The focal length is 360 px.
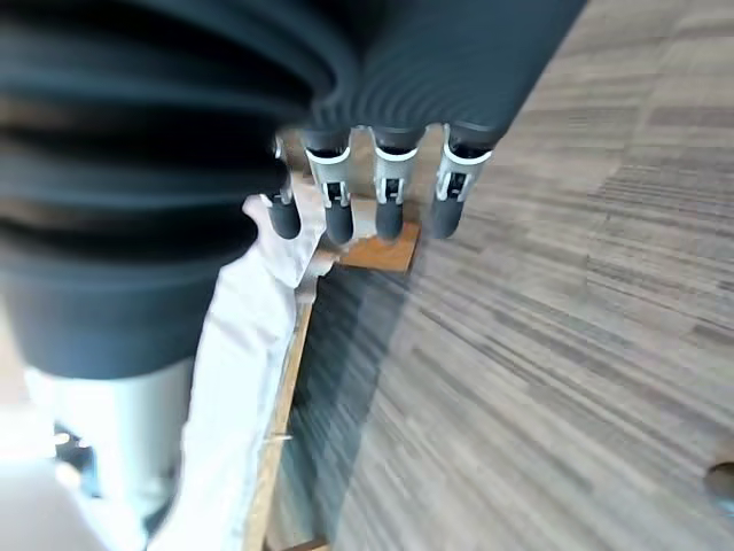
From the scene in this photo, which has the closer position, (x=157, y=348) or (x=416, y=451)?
(x=157, y=348)

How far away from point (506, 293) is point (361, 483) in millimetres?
840

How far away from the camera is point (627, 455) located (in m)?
0.55

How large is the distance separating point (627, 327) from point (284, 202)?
2.016 ft

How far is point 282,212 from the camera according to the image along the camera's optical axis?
16.1 centimetres

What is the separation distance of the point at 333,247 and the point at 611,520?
0.69 metres

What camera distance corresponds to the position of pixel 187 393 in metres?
0.12

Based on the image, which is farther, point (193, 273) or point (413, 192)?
point (413, 192)

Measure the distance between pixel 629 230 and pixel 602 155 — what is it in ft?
0.43

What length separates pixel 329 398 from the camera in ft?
4.61

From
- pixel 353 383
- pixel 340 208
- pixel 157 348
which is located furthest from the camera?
pixel 353 383

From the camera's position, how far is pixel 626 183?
555 millimetres

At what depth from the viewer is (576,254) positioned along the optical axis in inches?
24.45

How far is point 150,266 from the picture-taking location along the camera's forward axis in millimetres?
70

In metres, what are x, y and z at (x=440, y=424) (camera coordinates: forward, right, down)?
(0.895, 0.229, 0.323)

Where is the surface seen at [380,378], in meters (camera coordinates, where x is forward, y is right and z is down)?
(1.118, 0.098, 0.263)

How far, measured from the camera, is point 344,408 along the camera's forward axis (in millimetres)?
1304

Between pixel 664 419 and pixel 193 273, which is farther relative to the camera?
pixel 664 419

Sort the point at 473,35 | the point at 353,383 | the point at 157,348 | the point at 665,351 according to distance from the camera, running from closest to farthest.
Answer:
the point at 473,35
the point at 157,348
the point at 665,351
the point at 353,383

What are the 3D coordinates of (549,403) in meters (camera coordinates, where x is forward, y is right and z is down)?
(0.660, 0.367, 0.200)

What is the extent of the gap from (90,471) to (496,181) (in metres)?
0.79

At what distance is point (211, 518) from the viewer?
101.7 cm

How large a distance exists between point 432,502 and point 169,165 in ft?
3.45
